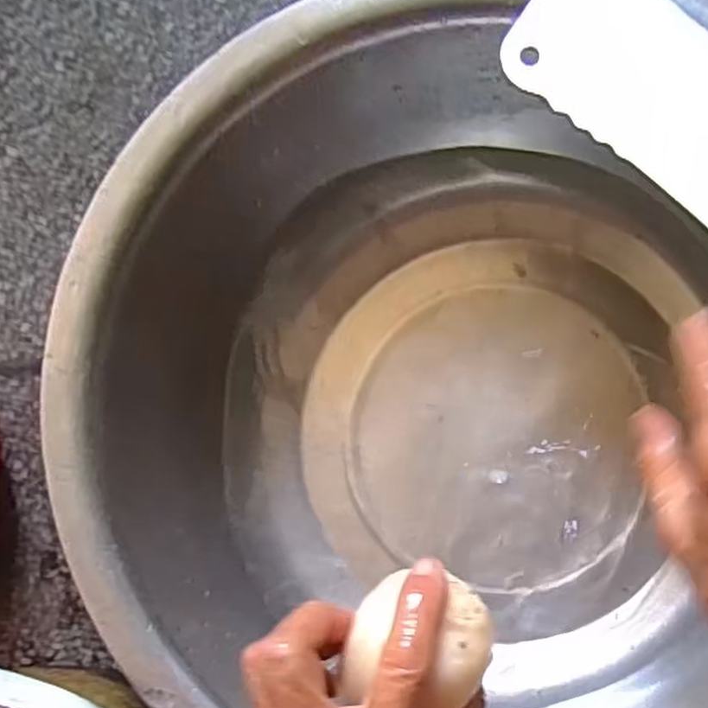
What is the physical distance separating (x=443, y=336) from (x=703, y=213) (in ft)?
0.587

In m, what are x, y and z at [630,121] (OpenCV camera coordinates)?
(0.138, -0.112, 0.349)

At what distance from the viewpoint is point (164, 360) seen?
41.9 centimetres

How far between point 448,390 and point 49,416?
0.697ft

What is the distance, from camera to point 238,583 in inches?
16.36

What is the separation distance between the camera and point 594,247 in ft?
1.479

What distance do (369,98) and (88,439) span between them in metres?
0.232

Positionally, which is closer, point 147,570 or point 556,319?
point 147,570

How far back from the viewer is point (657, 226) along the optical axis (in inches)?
17.23

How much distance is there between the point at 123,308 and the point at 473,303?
19.7cm

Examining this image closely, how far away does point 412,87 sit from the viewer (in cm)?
42.9

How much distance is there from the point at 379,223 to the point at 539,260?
103mm

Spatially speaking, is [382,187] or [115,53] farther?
[115,53]

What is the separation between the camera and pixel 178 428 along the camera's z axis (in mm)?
428

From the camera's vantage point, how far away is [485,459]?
1.416 feet

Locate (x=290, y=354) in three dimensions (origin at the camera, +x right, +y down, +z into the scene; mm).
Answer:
(-34, 4, 464)

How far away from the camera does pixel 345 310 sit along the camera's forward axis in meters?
0.469

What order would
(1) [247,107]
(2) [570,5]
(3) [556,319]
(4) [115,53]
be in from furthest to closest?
(4) [115,53]
(3) [556,319]
(1) [247,107]
(2) [570,5]

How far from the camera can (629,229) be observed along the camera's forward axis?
445 mm

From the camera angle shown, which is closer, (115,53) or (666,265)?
(666,265)

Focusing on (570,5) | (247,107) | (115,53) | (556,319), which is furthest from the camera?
(115,53)

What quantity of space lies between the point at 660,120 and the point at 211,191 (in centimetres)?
23.1

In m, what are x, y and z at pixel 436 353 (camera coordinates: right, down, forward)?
(0.056, 0.001, 0.456)
